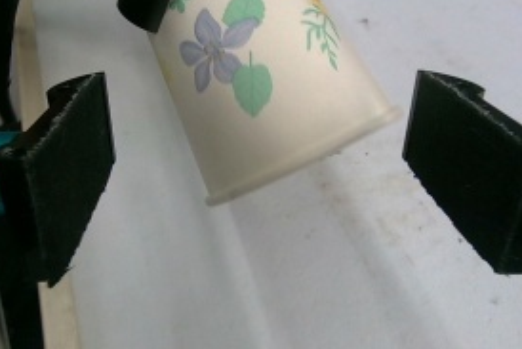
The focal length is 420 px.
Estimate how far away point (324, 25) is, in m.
0.119
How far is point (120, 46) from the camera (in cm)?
31.4
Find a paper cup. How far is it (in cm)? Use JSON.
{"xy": [279, 96], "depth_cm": 10.7}
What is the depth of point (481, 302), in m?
0.202
